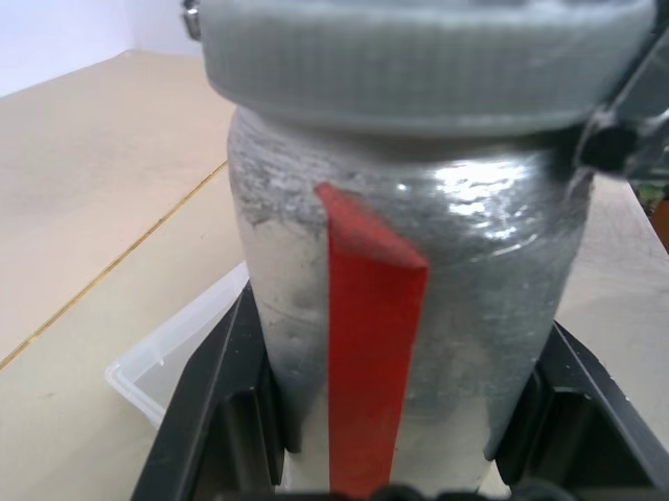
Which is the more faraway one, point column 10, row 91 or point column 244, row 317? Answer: Point column 10, row 91
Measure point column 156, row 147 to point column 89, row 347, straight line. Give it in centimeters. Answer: About 24.5 cm
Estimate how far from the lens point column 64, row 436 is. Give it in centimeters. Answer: About 17.8 cm
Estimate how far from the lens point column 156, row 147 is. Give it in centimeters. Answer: About 40.3 cm
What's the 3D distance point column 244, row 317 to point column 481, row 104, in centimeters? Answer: About 5.0 cm
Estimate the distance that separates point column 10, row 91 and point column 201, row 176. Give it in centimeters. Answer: About 33.5 cm
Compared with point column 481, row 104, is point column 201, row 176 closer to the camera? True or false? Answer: False
